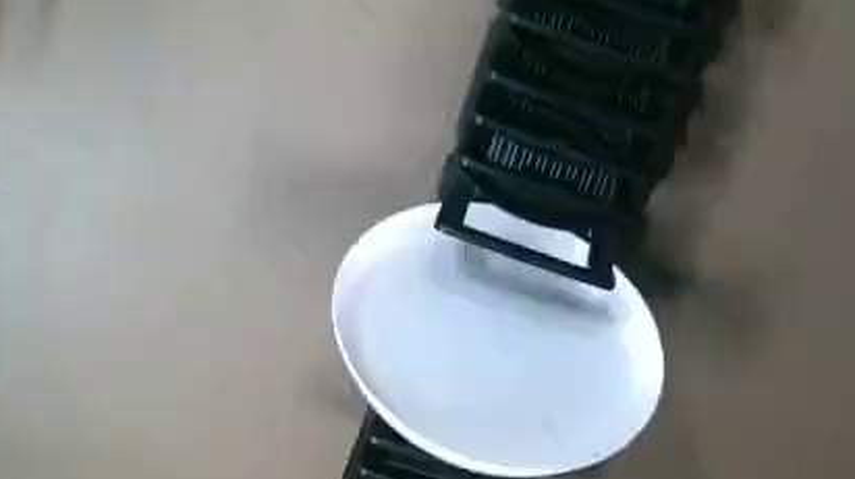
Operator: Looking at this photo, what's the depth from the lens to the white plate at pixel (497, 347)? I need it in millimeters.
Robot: Around 453 mm.
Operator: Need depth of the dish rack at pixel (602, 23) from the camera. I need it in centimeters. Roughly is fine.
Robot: That's 44 cm.
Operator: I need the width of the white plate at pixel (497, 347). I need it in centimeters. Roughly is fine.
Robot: Around 18 cm, I'd say.
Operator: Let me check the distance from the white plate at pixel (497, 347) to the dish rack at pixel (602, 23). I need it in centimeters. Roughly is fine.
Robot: Looks like 19 cm.
